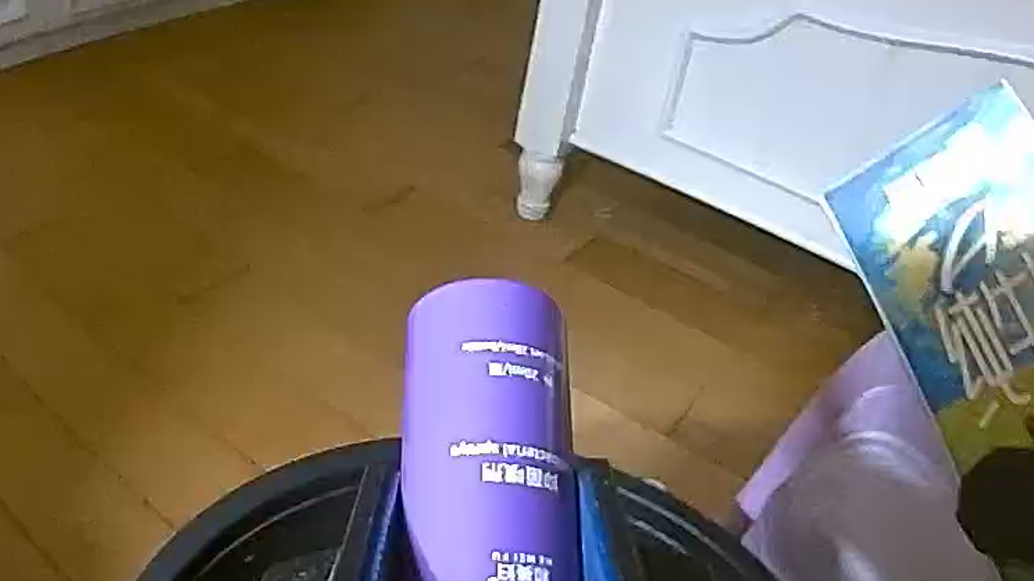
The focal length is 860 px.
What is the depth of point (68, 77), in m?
1.648
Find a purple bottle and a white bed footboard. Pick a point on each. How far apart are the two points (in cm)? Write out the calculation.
Purple bottle: pixel (488, 491), depth ≈ 10.6 cm
White bed footboard: pixel (742, 82), depth ≈ 117.9 cm
Difference in the image plane ≈ 48.0 cm
Depth difference = 117.9 − 10.6 = 107.3 cm
Distance = √(difference in the image plane² + depth difference²) = √(48.0² + 107.3²) = 117.5 cm
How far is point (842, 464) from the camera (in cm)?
25.1
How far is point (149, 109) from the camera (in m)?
1.575
